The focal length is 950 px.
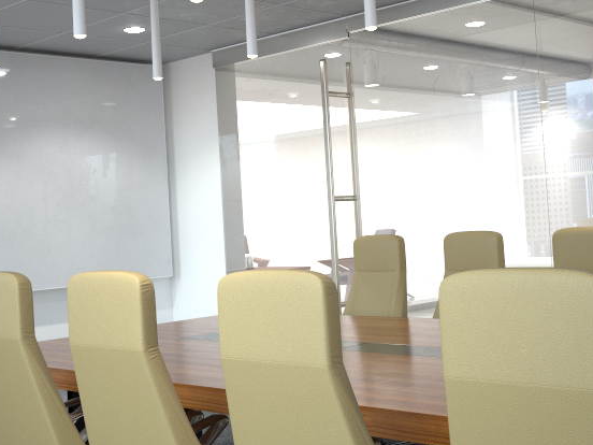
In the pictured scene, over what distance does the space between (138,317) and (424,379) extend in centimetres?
123

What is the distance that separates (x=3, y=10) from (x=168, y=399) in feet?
19.4

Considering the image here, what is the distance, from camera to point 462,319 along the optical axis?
7.43ft

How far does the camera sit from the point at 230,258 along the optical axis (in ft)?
34.7

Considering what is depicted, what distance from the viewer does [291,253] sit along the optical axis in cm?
992

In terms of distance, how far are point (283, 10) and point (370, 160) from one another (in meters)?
1.65

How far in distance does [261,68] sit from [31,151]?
256cm

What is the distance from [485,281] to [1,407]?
2.45m

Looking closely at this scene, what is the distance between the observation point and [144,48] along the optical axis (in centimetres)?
1028

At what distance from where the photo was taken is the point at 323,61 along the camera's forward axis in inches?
364

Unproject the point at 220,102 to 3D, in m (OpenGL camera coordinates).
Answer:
(-0.85, 1.34, -10.59)

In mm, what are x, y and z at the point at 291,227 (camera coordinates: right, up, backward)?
(-52, -48, -9914)

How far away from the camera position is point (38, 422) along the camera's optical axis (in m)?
3.75

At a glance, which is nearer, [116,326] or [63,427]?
[116,326]

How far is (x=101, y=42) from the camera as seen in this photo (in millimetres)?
9783

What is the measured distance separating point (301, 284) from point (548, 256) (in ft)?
18.6

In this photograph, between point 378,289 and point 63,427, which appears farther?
point 378,289

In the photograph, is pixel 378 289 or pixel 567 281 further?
pixel 378 289

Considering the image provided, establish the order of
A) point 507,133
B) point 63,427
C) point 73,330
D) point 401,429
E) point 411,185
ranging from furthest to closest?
point 411,185
point 507,133
point 63,427
point 73,330
point 401,429

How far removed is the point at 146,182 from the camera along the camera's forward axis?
1089 centimetres

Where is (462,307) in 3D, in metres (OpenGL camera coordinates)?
(0.39, -0.20, -2.26)

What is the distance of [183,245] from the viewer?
11.2m

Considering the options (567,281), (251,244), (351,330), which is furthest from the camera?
(251,244)
